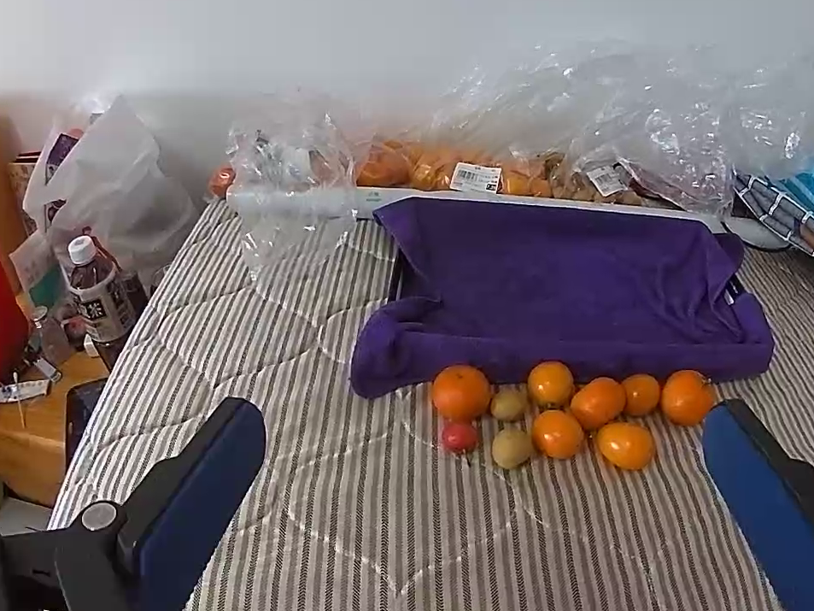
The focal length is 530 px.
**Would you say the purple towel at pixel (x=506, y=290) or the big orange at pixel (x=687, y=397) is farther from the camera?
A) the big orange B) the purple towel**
B

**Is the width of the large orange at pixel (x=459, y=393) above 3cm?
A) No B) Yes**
B

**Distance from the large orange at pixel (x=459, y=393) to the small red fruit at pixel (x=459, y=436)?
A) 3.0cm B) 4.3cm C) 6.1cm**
A

